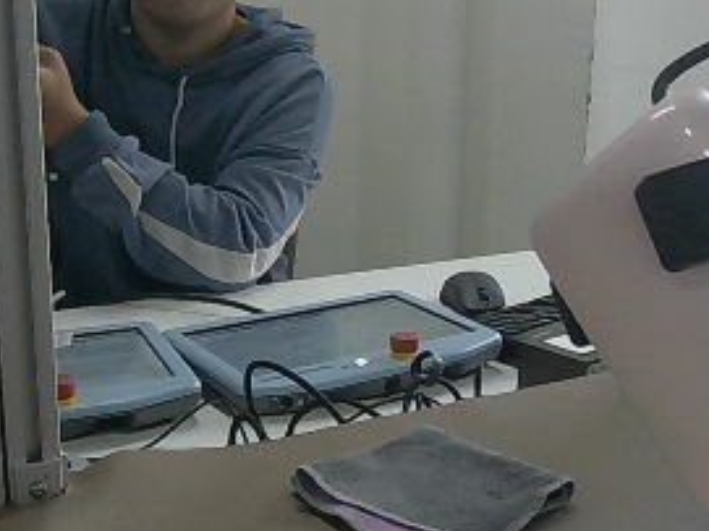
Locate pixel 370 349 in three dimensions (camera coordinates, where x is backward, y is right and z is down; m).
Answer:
(-1.206, 0.016, 0.083)

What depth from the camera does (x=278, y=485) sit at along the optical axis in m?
0.726

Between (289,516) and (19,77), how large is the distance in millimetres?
275

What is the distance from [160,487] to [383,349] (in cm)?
50.7

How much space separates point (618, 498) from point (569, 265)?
16.05 inches

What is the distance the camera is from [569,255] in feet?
1.131

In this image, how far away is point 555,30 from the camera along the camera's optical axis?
2.484m

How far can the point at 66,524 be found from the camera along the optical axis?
2.205 feet

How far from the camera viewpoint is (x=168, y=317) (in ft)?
4.459

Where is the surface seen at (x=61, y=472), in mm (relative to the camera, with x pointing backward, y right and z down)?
(-699, -166, 118)

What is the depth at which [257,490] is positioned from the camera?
2.353ft

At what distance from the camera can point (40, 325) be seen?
67.6 centimetres

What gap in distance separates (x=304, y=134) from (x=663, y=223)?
1225mm

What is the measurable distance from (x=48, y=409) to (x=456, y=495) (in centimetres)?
23.4

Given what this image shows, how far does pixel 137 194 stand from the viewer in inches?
54.19

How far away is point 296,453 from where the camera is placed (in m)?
0.770

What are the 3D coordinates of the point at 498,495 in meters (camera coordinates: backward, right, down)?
(-0.692, 0.083, 0.133)
